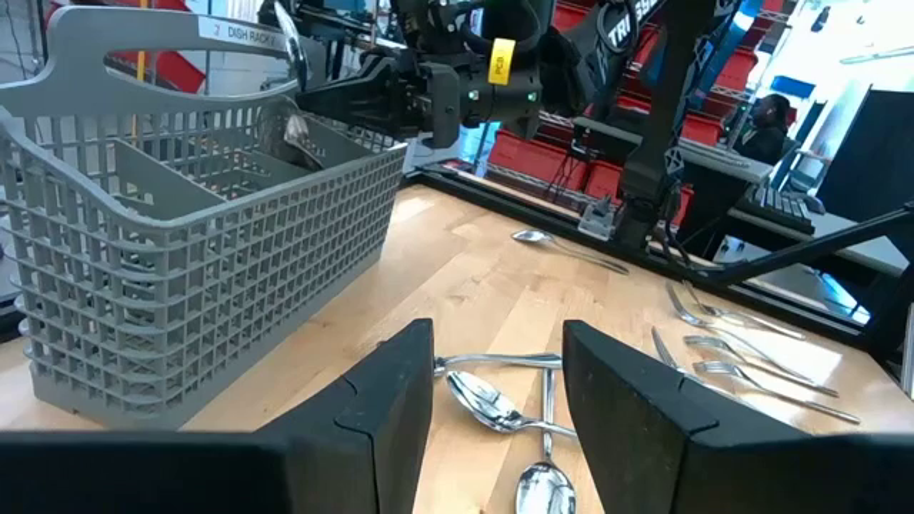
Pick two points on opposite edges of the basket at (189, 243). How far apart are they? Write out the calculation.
Real size ≈ 29.2 cm
Edges: (10, 217), (389, 217)
Size in pixels = 389 − 10 = 379 px
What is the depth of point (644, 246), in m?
0.743
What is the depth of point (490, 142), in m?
2.761
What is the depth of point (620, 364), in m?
0.080
